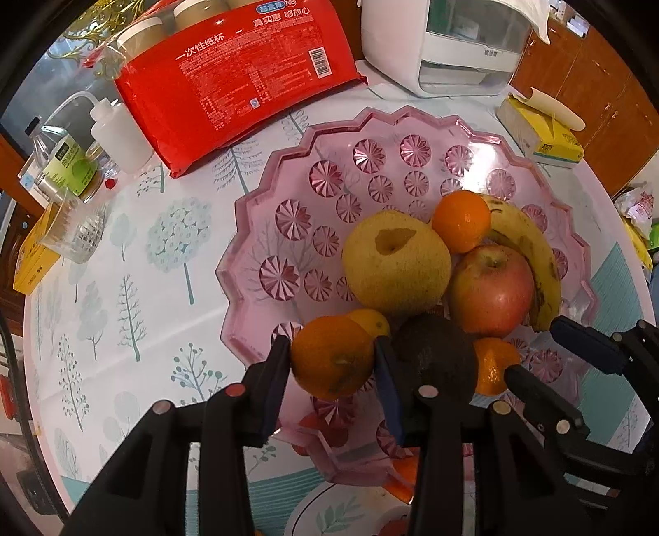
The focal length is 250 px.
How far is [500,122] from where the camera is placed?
0.268m

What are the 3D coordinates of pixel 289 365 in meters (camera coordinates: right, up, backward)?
(-0.017, -0.038, -0.107)

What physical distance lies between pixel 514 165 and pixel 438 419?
0.220 metres

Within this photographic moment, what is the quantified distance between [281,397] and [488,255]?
153mm

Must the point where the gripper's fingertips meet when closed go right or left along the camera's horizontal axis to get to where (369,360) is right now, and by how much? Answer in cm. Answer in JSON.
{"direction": "right", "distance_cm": 1.8}

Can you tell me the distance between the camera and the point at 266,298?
0.144 meters

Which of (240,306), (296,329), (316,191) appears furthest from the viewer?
(316,191)

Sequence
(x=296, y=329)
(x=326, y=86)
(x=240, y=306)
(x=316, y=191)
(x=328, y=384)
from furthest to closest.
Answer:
(x=326, y=86)
(x=316, y=191)
(x=296, y=329)
(x=240, y=306)
(x=328, y=384)

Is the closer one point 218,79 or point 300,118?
point 218,79

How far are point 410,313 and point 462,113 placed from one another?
329 mm

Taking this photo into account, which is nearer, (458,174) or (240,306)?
(240,306)

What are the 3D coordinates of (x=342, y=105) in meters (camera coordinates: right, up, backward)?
(0.019, 0.230, -0.278)

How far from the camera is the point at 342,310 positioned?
177 mm

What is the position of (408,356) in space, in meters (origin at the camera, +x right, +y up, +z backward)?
(0.040, -0.038, -0.118)

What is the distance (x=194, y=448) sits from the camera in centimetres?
15.8

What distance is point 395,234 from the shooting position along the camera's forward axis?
0.485 feet

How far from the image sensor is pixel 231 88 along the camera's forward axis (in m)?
0.196

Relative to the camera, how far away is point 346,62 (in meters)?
0.245

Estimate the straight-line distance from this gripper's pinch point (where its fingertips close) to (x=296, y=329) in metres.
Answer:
0.027

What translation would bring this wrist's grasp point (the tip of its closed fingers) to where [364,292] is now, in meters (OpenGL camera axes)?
(0.022, 0.027, -0.016)

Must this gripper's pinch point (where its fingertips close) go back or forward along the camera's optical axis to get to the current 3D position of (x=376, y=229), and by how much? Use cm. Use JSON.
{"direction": "forward", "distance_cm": 2.1}

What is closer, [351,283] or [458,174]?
[351,283]

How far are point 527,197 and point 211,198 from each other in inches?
12.15

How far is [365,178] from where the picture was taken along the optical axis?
0.195m

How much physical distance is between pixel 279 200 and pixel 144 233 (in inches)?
7.42

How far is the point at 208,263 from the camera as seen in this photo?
0.212m

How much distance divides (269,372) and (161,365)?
0.539ft
